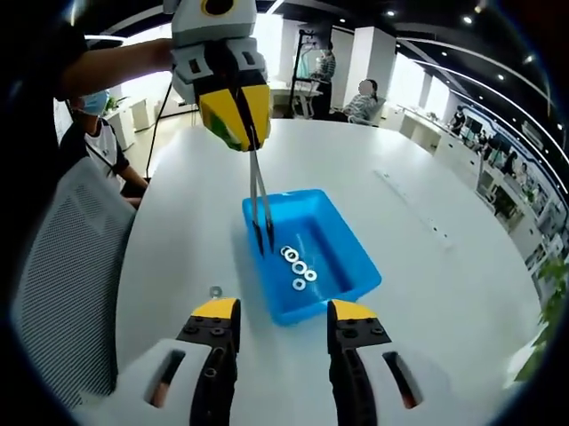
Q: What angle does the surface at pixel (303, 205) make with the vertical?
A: 9°
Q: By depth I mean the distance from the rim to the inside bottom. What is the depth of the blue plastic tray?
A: 5.1 centimeters
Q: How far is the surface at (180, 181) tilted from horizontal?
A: 0°
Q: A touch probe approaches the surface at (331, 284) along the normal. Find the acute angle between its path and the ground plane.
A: 89°
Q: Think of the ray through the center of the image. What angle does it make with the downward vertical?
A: 47°
